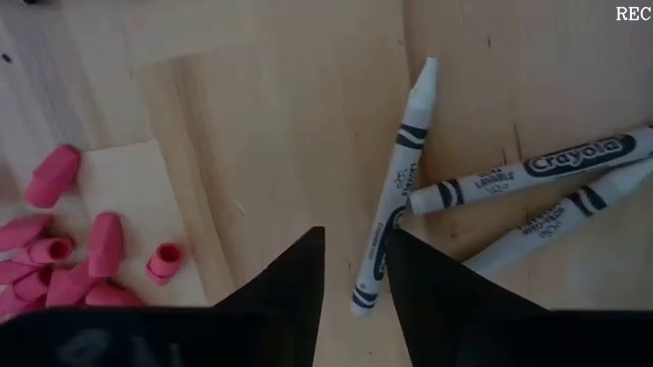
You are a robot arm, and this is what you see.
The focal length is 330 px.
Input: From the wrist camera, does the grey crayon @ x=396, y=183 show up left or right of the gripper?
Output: right
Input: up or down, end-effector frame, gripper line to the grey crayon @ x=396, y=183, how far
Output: 0.7 inches up
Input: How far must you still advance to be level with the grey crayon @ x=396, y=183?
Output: 0.3 inches
